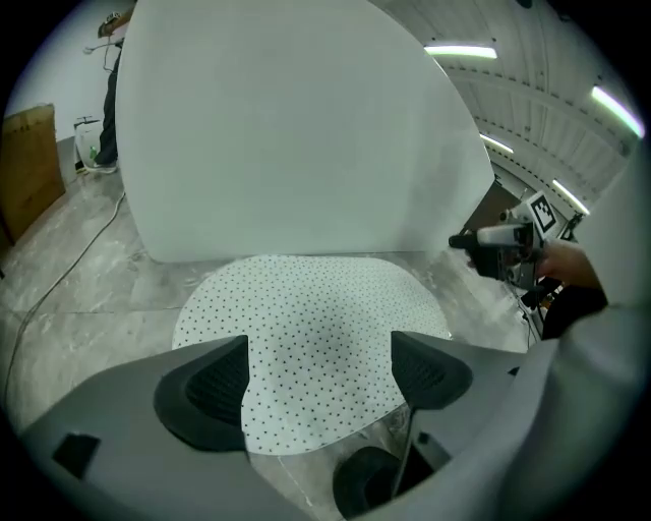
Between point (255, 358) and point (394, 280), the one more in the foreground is point (255, 358).
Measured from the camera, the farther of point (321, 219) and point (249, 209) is point (321, 219).
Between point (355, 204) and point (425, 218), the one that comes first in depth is point (355, 204).
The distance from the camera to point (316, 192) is 0.299 m.
